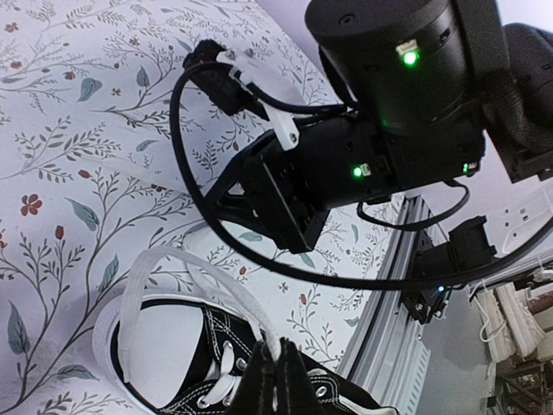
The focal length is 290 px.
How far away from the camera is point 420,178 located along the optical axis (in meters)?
0.144

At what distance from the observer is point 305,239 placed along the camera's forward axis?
0.551ft

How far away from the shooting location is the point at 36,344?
12.2cm

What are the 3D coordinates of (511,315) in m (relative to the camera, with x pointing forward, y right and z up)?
(0.562, 0.623, -0.294)

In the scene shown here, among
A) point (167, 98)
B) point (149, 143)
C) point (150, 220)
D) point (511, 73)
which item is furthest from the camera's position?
point (167, 98)

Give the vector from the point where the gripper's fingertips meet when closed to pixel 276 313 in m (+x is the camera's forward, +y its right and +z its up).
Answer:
(0.152, 0.002, -0.045)

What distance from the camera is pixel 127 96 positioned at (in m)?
0.240

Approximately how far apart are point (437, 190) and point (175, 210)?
1.908ft

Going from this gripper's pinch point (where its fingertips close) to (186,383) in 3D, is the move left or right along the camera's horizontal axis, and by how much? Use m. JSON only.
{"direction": "left", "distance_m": 0.049}

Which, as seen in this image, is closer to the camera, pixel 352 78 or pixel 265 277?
pixel 352 78

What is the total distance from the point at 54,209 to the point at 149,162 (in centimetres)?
8.9

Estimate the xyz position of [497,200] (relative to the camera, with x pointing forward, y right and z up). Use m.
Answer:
(0.534, 0.503, 0.007)

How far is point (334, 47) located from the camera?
0.288 ft

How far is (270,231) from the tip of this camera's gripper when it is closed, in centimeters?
8.5

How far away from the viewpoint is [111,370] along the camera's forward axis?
4.78 inches

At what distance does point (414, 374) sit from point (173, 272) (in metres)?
0.350

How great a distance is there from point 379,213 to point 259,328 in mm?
310

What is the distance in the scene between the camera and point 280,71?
1.448ft

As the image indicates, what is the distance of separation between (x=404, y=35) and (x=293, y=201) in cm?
10.8

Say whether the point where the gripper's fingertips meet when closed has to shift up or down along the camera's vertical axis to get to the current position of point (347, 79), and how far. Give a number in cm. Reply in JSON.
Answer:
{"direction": "up", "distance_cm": 9.8}

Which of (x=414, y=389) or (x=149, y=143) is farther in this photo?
(x=414, y=389)

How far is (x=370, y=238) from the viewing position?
1.298 ft

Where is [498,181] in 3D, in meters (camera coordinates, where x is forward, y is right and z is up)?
(0.512, 0.490, 0.046)

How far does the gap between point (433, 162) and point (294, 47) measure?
487 mm

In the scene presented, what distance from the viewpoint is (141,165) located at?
22.4 centimetres

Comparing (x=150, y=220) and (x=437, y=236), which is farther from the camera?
(x=437, y=236)

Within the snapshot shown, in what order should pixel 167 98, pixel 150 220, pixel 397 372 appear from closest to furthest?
pixel 150 220, pixel 167 98, pixel 397 372
